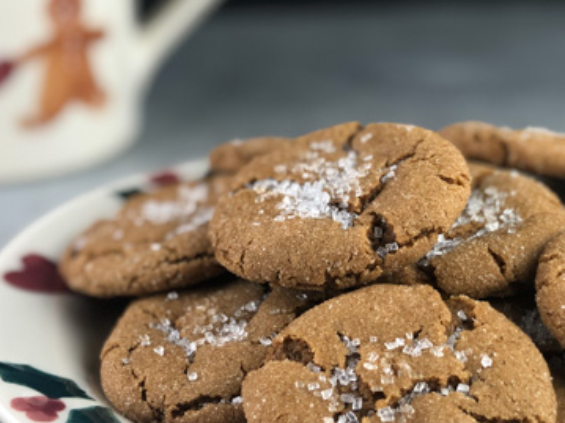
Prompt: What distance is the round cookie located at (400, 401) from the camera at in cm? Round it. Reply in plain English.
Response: About 40 centimetres.

